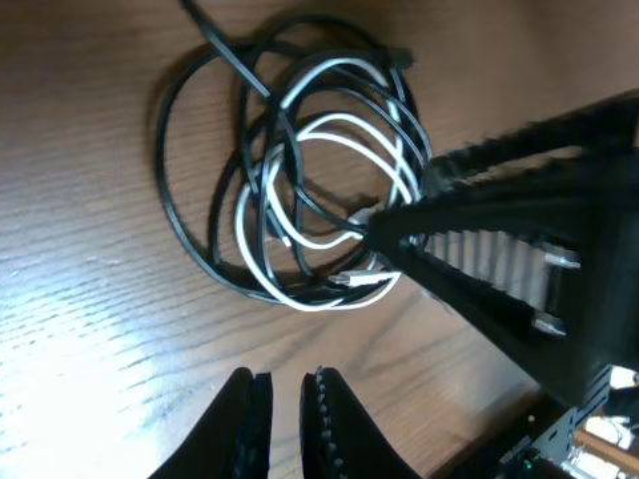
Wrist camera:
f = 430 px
| est. distance the spot at pixel 171,185 to the spot at pixel 133,35 (cm) | 6.1 |
| closer to viewer the spot at pixel 131,61 vs the spot at pixel 487,321 | spot at pixel 487,321 |
| straight-line distance the spot at pixel 554,64 to the spot at pixel 131,61 (cm) | 31.8 |
| z offset the spot at pixel 554,64 from the spot at pixel 575,317 (cm) | 23.7 |
